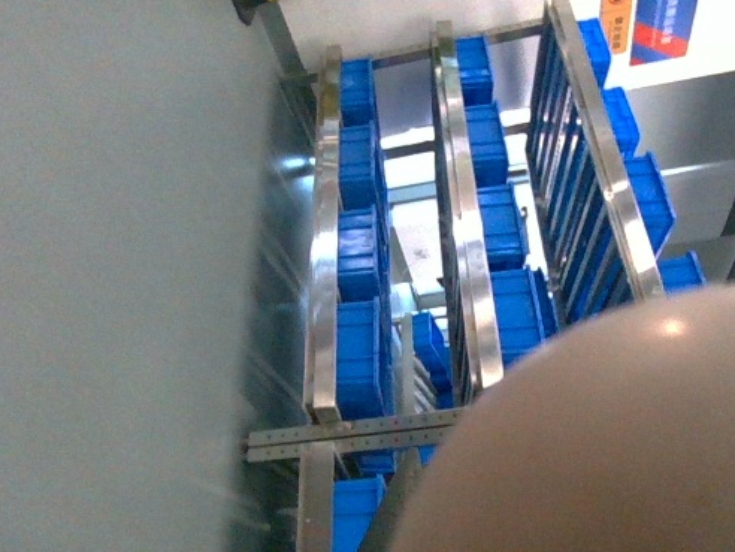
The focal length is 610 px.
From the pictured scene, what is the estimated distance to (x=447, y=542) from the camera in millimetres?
65

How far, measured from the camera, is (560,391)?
67 millimetres

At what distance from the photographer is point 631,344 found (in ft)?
0.222

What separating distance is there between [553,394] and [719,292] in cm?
2.9

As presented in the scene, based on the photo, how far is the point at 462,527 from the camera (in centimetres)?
6.5

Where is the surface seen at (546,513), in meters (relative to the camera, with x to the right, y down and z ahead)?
(0.018, 0.025, 0.059)

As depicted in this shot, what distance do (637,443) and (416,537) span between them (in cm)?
2.8

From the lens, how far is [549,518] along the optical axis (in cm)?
5.9

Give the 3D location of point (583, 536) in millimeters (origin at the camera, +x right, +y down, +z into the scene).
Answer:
(21, 26, 57)

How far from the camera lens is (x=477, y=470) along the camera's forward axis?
6.7 centimetres

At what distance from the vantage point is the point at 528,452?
0.211ft

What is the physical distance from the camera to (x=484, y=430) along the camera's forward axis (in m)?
0.071
